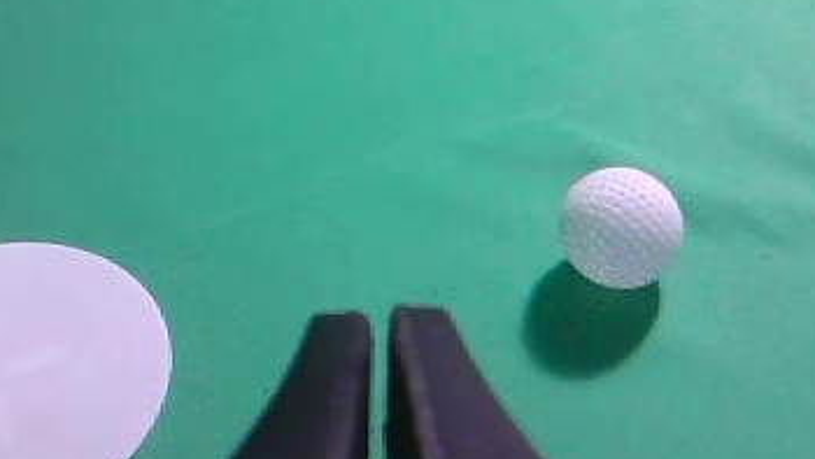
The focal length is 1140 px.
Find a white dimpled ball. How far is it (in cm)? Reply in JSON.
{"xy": [620, 222], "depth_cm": 36.4}
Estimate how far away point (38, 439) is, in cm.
37.0
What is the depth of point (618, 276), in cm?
36.6
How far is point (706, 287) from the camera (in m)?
0.39
